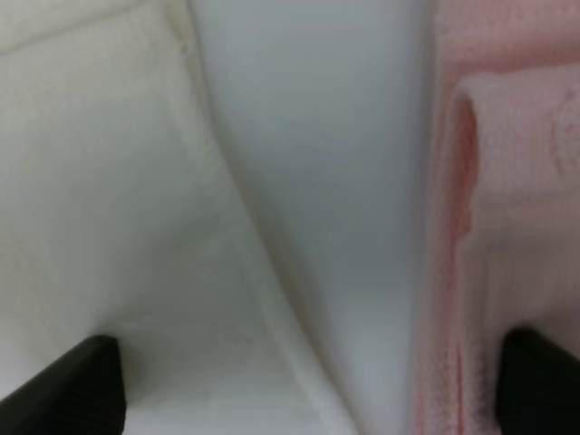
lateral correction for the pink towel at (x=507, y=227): Right.
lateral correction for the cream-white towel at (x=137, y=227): Left.
